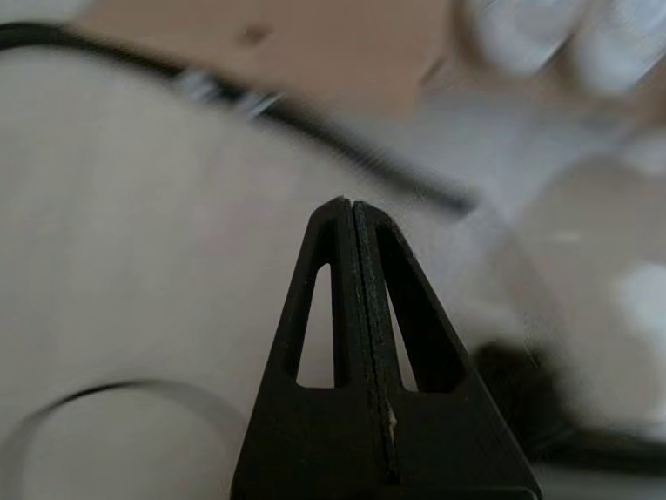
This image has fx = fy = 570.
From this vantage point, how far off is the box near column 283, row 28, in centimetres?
49.9 centimetres
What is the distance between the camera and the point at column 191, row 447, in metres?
0.701 metres
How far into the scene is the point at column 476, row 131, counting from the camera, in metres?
0.610 metres
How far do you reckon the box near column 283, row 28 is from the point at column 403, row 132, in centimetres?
17.2 centimetres
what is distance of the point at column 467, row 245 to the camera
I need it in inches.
25.8 inches
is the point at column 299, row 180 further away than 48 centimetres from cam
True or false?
true
